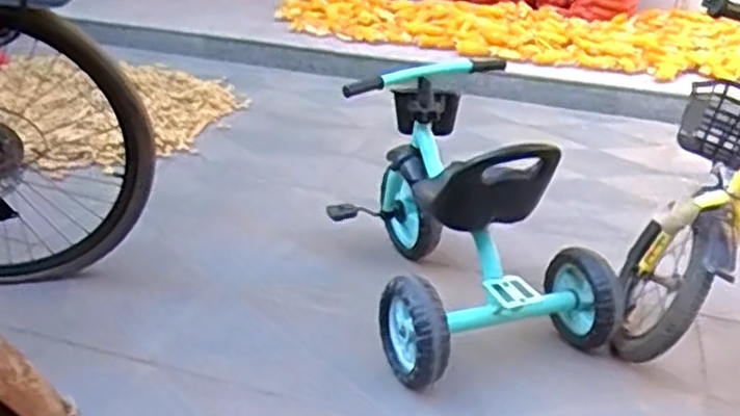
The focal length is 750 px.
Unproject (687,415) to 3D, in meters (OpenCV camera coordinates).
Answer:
(0.563, 0.368, 1.326)

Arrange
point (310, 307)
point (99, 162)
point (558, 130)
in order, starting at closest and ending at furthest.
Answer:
point (310, 307) → point (99, 162) → point (558, 130)

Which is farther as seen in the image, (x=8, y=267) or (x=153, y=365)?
(x=8, y=267)

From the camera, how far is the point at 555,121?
2.523 meters

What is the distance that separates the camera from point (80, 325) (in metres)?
1.443

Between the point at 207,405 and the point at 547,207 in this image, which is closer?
the point at 207,405

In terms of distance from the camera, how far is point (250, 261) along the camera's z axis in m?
1.669

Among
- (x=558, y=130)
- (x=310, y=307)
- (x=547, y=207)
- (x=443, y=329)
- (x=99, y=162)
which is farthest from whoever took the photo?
(x=558, y=130)

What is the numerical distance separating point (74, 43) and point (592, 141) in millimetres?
1643

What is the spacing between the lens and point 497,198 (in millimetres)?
1293

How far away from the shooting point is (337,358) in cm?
142.6

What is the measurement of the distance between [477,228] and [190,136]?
1173 mm

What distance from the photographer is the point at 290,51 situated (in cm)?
278.7

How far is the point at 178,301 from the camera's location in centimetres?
157.9

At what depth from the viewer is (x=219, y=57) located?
108.05 inches

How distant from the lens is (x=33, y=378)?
2.003 feet

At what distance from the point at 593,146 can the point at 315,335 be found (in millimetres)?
1271

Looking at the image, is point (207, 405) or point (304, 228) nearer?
point (207, 405)

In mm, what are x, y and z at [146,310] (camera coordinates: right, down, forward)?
(-458, 210, 1531)

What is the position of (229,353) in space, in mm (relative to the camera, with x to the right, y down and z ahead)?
(-273, 281, 1450)

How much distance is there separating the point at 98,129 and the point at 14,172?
790 millimetres

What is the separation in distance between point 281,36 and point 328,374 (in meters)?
1.705

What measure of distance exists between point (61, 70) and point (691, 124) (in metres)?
1.805
